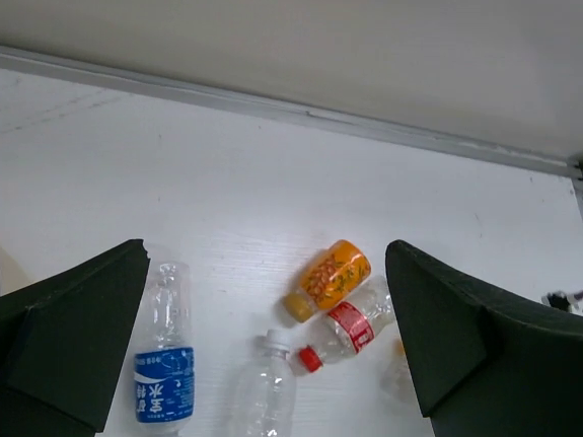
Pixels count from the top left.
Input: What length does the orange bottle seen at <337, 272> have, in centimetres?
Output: 12.1
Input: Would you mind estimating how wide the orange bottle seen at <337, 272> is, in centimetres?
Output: 5.6
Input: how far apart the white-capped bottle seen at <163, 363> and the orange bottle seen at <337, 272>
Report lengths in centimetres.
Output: 22.8
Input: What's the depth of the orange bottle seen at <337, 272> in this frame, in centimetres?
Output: 50.3
